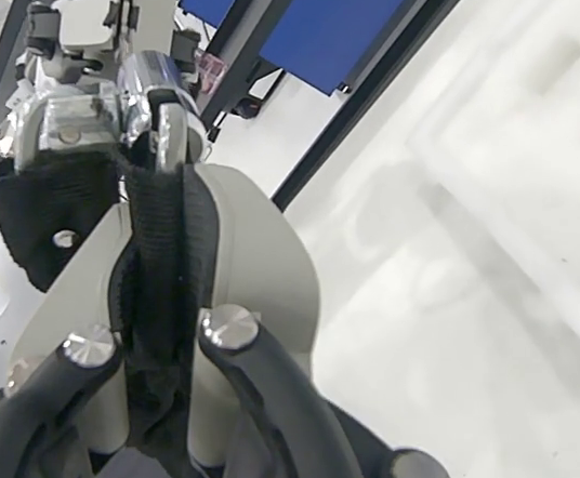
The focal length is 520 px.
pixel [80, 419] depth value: 3.2 inches
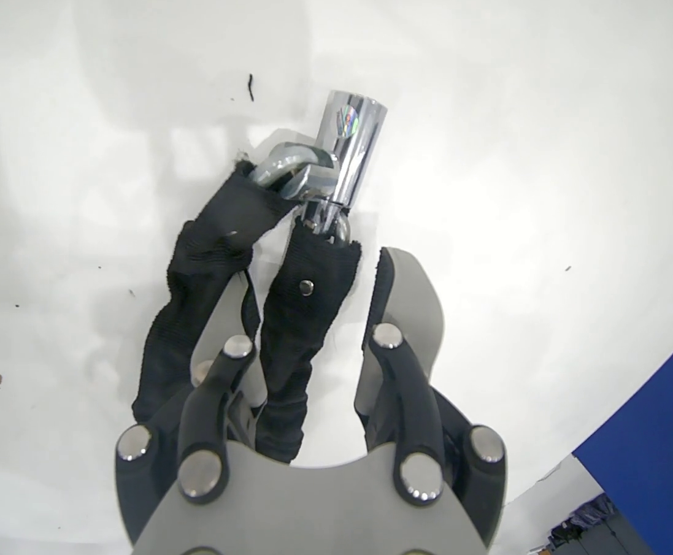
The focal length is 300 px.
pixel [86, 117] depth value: 3.4 inches
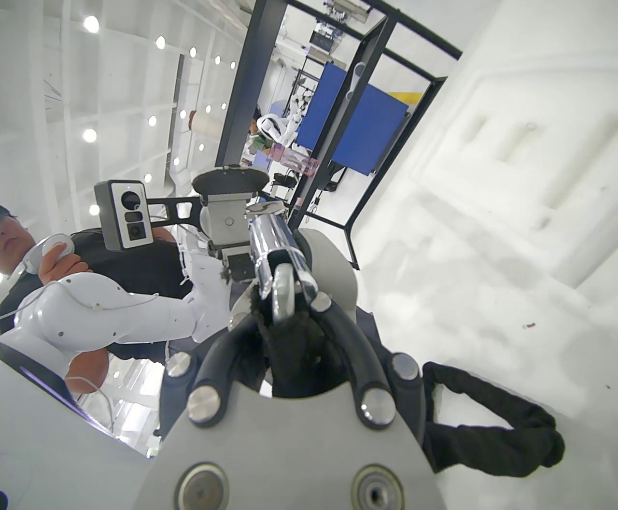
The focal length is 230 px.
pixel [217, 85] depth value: 194.1 inches
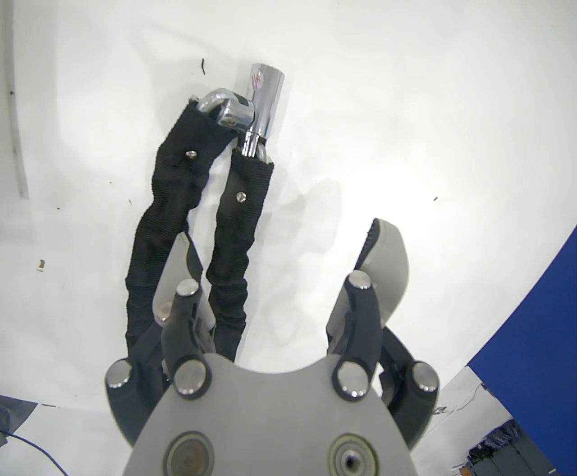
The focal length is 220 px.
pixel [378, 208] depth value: 6.7 inches
